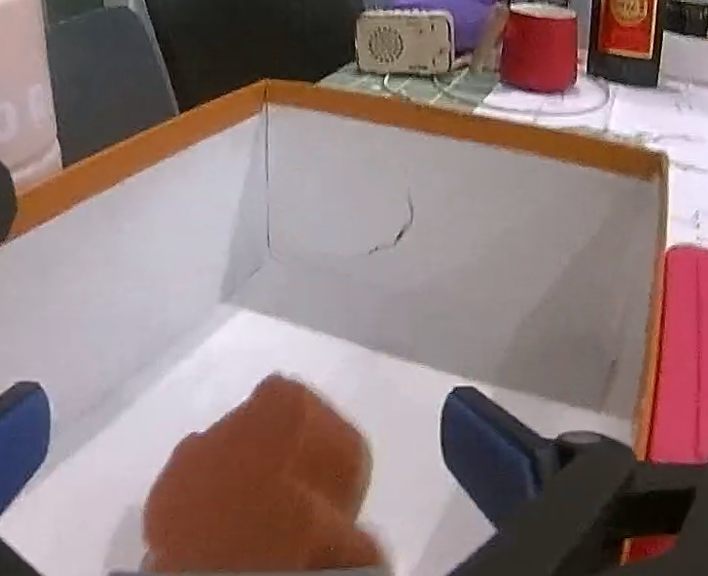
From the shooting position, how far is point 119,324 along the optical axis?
0.296m

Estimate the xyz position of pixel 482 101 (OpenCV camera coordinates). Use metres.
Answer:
(0.137, -0.191, 0.733)

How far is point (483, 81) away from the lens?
798 mm

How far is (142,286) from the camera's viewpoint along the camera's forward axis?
1.003 ft

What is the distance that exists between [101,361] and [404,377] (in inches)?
5.39

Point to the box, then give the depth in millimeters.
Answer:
(463, 140), 333 millimeters

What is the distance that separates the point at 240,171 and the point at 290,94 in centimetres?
4.7

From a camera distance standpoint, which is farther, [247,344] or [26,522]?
[247,344]

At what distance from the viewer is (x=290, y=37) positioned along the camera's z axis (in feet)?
2.634

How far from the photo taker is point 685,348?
16.7cm

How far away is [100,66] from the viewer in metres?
0.519

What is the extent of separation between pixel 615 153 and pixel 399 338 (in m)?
0.137

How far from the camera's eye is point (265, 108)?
0.362 meters

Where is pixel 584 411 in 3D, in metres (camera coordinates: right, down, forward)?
(0.109, 0.058, 0.327)

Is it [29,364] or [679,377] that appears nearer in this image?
[679,377]

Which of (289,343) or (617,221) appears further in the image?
(289,343)

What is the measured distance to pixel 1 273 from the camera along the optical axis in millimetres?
224

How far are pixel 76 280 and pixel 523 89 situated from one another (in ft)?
2.054
